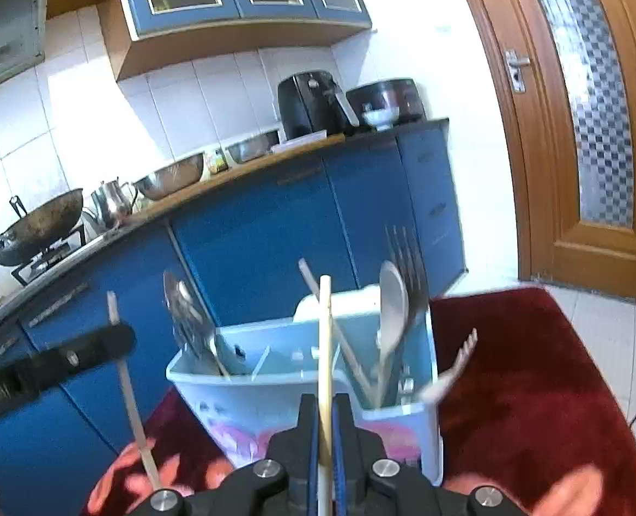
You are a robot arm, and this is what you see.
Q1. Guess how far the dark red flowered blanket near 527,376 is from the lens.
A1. Close to 11.1 in.

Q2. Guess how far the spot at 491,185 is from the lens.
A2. Close to 53.2 in.

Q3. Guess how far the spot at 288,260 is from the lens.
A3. Close to 34.8 in.

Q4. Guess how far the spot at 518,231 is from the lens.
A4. Close to 52.3 in.

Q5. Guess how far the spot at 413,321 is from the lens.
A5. Close to 7.9 in.

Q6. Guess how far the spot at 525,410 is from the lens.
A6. Close to 9.6 in.

